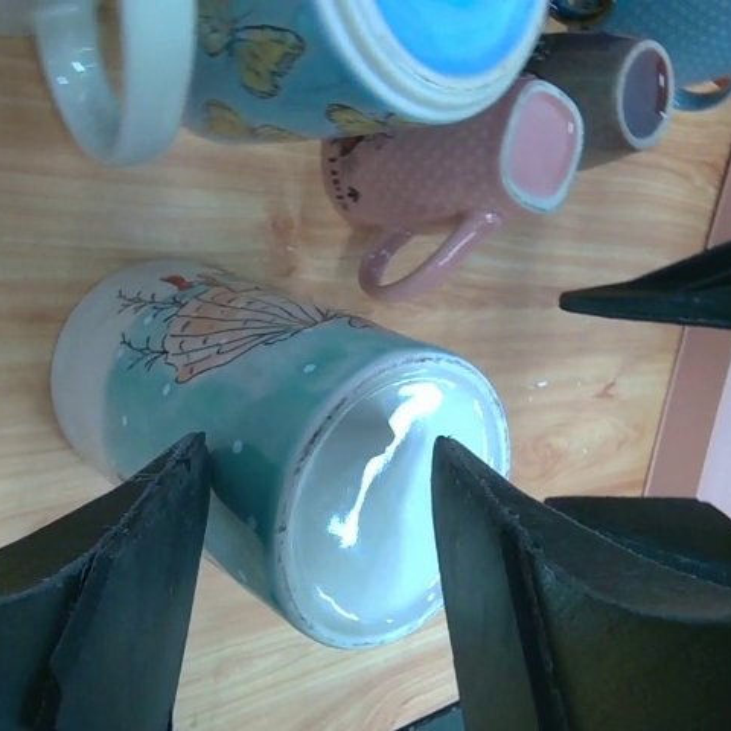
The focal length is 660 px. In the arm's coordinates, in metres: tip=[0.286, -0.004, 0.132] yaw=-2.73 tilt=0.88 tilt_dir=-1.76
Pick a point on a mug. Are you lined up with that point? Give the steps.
Mug: at (320, 399)
Going straight down, the gripper lands at: (319, 448)
Gap right in the image ≈ -0.006 m
Gap up in the image ≈ 0.014 m
Image right, in the arm's axes = (cos(yaw), sin(yaw)) = (cos(-2.73), sin(-2.73)) = (-0.916, -0.400)
Image up, in the arm's axes = (-sin(yaw), cos(yaw)) = (0.400, -0.916)
Move = gap right · image right + gap up · image up = -0.006 · (-0.916, -0.400) + 0.014 · (0.400, -0.916) = (0.011, -0.010) m
Target = tip + move = (0.286, -0.004) + (0.011, -0.010) = (0.297, -0.014) m
Distance to move = √(0.011² + (-0.010)²) = 0.015 m
Lined up (within 0.02 m)? 0.015 < 0.02, so yes
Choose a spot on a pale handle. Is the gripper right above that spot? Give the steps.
Pale handle: at (482, 221)
Going straight down, the gripper lands at: (319, 448)
Gap right in the image ≈ 0.107 m
Gap up in the image ≈ 0.054 m
Image right, in the arm's axes = (cos(yaw), sin(yaw)) = (cos(-2.73), sin(-2.73)) = (-0.916, -0.400)
Image up, in the arm's axes = (-sin(yaw), cos(yaw)) = (0.400, -0.916)
Move = gap right · image right + gap up · image up = 0.107 · (-0.916, -0.400) + 0.054 · (0.400, -0.916) = (-0.076, -0.092) m
Target = tip + move = (0.286, -0.004) + (-0.076, -0.092) = (0.210, -0.096) m
Distance to move = √((-0.076)² + (-0.092)²) = 0.119 m
Lined up (within 0.02 m)? 0.119 ≥ 0.02, so no
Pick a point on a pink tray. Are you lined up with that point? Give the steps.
Pink tray: at (701, 457)
Going straight down, the gripper lands at: (319, 448)
Gap right in the image ≈ 0.415 m
Gap up in the image ≈ -0.109 m
Image right, in the arm's axes = (cos(yaw), sin(yaw)) = (cos(-2.73), sin(-2.73)) = (-0.916, -0.400)
Image up, in the arm's axes = (-sin(yaw), cos(yaw)) = (0.400, -0.916)
Move = gap right · image right + gap up · image up = 0.415 · (-0.916, -0.400) + (-0.109) · (0.400, -0.916) = (-0.424, -0.066) m
Target = tip + move = (0.286, -0.004) + (-0.424, -0.066) = (-0.138, -0.070) m
Distance to move = √((-0.424)² + (-0.066)²) = 0.429 m
Lined up (within 0.02 m)? 0.429 ≥ 0.02, so no
